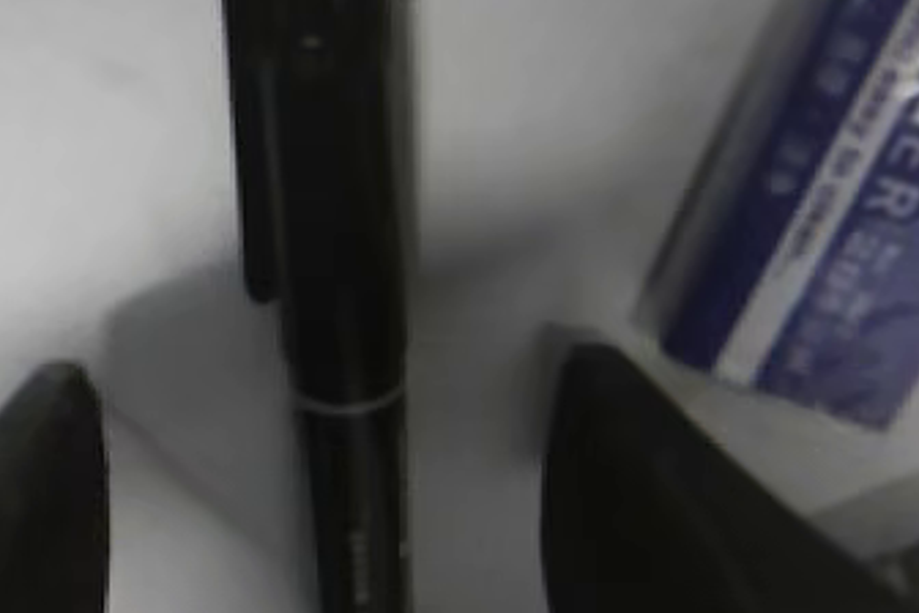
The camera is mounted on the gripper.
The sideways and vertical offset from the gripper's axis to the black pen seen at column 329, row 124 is 0 cm right and 4 cm up.
